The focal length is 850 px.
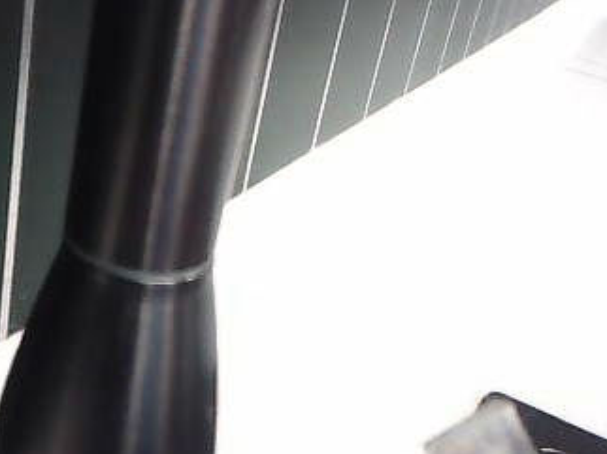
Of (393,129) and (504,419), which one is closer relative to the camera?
(504,419)

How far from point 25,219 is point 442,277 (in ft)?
0.911

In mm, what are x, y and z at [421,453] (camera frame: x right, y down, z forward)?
(42, 82, 320)

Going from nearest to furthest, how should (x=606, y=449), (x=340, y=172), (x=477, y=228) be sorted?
(x=606, y=449), (x=340, y=172), (x=477, y=228)

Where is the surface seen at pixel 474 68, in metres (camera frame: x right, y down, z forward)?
(0.117, -0.110, 0.604)

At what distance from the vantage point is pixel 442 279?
1.470 feet

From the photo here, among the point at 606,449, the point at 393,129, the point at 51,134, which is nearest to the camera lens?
the point at 51,134

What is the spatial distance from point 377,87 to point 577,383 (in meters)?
0.161

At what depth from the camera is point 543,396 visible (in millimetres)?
372

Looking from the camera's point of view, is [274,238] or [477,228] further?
[477,228]

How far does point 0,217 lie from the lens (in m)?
0.201

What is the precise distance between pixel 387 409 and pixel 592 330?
14.6cm

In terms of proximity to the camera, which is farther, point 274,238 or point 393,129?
point 393,129

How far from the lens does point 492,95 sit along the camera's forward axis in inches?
27.90

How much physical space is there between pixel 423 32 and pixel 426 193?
0.395 feet

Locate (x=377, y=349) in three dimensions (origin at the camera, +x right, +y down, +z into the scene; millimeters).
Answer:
(32, 53, 376)

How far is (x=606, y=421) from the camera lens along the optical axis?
1.200 feet

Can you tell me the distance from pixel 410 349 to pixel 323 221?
67mm

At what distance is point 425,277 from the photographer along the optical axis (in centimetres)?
44.4

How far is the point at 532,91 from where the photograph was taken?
0.808 metres

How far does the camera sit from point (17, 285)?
218 millimetres

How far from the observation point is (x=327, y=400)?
0.335 meters

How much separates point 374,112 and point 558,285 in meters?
0.139
